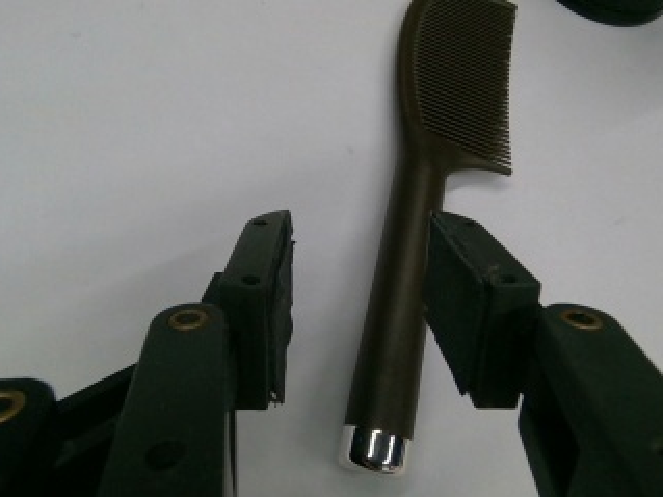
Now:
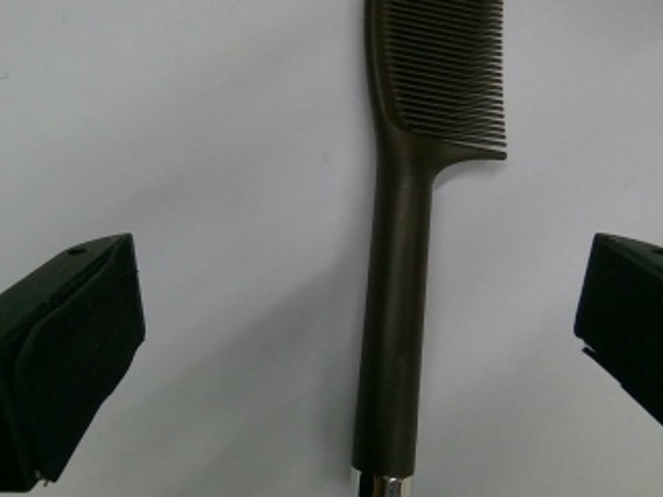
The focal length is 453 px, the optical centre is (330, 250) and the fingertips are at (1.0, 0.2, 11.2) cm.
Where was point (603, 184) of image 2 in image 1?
[595, 216]
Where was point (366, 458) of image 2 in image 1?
[361, 414]
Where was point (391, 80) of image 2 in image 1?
[416, 86]
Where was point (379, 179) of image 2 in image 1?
[399, 171]
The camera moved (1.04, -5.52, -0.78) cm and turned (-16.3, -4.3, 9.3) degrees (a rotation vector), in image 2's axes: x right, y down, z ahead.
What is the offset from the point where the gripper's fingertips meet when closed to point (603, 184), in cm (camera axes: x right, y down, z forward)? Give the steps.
Same point in image 1: (595, 216)
Lens distortion: small
Corrected for the turn = (595, 216) rotated by (16.3, 4.3, -9.3) degrees = (646, 22)
Parallax in y = 22 - 184 = -162 px
Pixels from centre = 22 - 250 = -228 px
Depth = (focal length * move down - pixels from centre * move ahead) / parallax = (453 * (-5.52) - (-228) * (-0.78)) / (-162) = (-2500.56 - 177.84) / (-162) = -2678.4 / (-162) = 16.5 cm
Right of the camera = (x - centre x) * depth / focal length = (603 - 330) * 16.5 / 453 = 9.9 cm
Down from the camera = (y - centre y) * depth / focal length = (184 - 250) * 16.5 / 453 = -2.4 cm
Offset = (right, down, depth) - fingertips = (9.9, -2.4, 16.5) - (1.0, 0.2, 11.2) = (8.9, -2.6, 5.3) cm
Between the fingers? no
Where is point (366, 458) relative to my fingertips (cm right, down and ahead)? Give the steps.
Same point in image 1: (361, 414)
Lens distortion: small
Corrected for the turn = (361, 414) rotated by (16.3, 4.3, -9.3) degrees = (408, 270)
Parallax in y = 270 - 458 = -188 px
Pixels from centre = 270 - 250 = 20 px
Depth = (focal length * move down - pixels from centre * move ahead) / parallax = (453 * (-5.52) - 20 * (-0.78)) / (-188) = (-2500.56 - (-15.6)) / (-188) = -2484.96 / (-188) = 13.2 cm
Right of the camera = (x - centre x) * depth / focal length = (366 - 330) * 13.2 / 453 = 1.0 cm
Down from the camera = (y - centre y) * depth / focal length = (458 - 250) * 13.2 / 453 = 6.1 cm
Offset = (right, down, depth) - fingertips = (1.0, 6.1, 13.2) - (1.0, 0.2, 11.2) = (0.0, 5.9, 2.0) cm
Between the fingers? no
